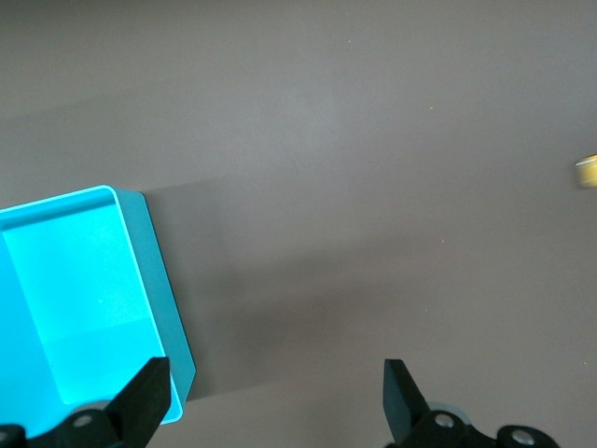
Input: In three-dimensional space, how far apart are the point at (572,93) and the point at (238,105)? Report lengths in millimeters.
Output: 487
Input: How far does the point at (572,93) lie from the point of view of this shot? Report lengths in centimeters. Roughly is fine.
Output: 52
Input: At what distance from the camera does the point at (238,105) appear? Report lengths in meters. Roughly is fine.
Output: 0.52
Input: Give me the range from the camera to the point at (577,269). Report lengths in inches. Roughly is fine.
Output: 22
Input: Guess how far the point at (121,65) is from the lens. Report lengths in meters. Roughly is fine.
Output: 0.51
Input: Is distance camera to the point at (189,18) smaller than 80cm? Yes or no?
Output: yes
